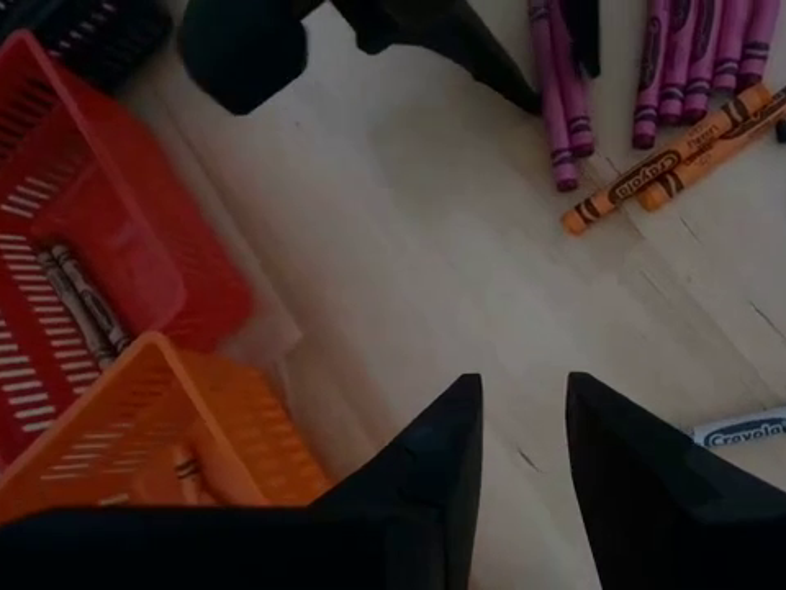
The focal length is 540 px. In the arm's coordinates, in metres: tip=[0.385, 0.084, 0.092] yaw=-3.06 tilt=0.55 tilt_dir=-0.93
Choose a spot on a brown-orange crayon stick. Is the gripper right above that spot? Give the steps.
Brown-orange crayon stick: pixel (742, 107)
Where the gripper would land: (583, 371)
Offset right in the picture ≈ 0.059 m
Offset up in the picture ≈ 0.093 m
Picture right, in the arm's axes = (cos(yaw), sin(yaw)) = (cos(-3.06), sin(-3.06)) = (-0.997, -0.082)
Picture up, in the arm's axes = (-sin(yaw), cos(yaw)) = (0.082, -0.997)
Move = offset right × picture right + offset up × picture up = 0.059 × (-0.997, -0.082) + 0.093 × (0.082, -0.997) = (-0.051, -0.098) m
Goal = tip + move = (0.385, 0.084) + (-0.051, -0.098) = (0.334, -0.014) m
Length of the move = √((-0.051)² + (-0.098)²) = 0.110 m
Lined up (within 0.02 m)? 0.110 ≥ 0.02, so no
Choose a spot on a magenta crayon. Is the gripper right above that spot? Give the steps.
Magenta crayon: pixel (655, 35)
Where the gripper would land: (583, 371)
Offset right in the picture ≈ 0.030 m
Offset up in the picture ≈ 0.127 m
Picture right, in the arm's axes = (cos(yaw), sin(yaw)) = (cos(-3.06), sin(-3.06)) = (-0.997, -0.082)
Picture up, in the arm's axes = (-sin(yaw), cos(yaw)) = (0.082, -0.997)
Move = offset right × picture right + offset up × picture up = 0.030 × (-0.997, -0.082) + 0.127 × (0.082, -0.997) = (-0.019, -0.129) m
Goal = tip + move = (0.385, 0.084) + (-0.019, -0.129) = (0.366, -0.045) m
Length of the move = √((-0.019)² + (-0.129)²) = 0.130 m
Lined up (within 0.02 m)? 0.130 ≥ 0.02, so no
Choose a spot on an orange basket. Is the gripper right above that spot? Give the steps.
Orange basket: pixel (226, 426)
Where the gripper would land: (583, 371)
Offset right in the picture ≈ -0.115 m
Offset up in the picture ≈ -0.019 m
Picture right, in the arm's axes = (cos(yaw), sin(yaw)) = (cos(-3.06), sin(-3.06)) = (-0.997, -0.082)
Picture up, in the arm's axes = (-sin(yaw), cos(yaw)) = (0.082, -0.997)
Move = offset right × picture right + offset up × picture up = -0.115 × (-0.997, -0.082) + (-0.019) × (0.082, -0.997) = (0.113, 0.028) m
Goal = tip + move = (0.385, 0.084) + (0.113, 0.028) = (0.498, 0.112) m
Length of the move = √(0.113² + 0.028²) = 0.116 m
Lined up (within 0.02 m)? 0.116 ≥ 0.02, so no
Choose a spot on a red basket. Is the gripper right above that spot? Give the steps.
Red basket: pixel (63, 177)
Where the gripper would land: (583, 371)
Offset right in the picture ≈ -0.262 m
Offset up in the picture ≈ 0.098 m
Picture right, in the arm's axes = (cos(yaw), sin(yaw)) = (cos(-3.06), sin(-3.06)) = (-0.997, -0.082)
Picture up, in the arm's axes = (-sin(yaw), cos(yaw)) = (0.082, -0.997)
Move = offset right × picture right + offset up × picture up = -0.262 × (-0.997, -0.082) + 0.098 × (0.082, -0.997) = (0.269, -0.076) m
Goal = tip + move = (0.385, 0.084) + (0.269, -0.076) = (0.654, 0.008) m
Length of the move = √(0.269² + (-0.076)²) = 0.280 m
Lined up (within 0.02 m)? 0.280 ≥ 0.02, so no
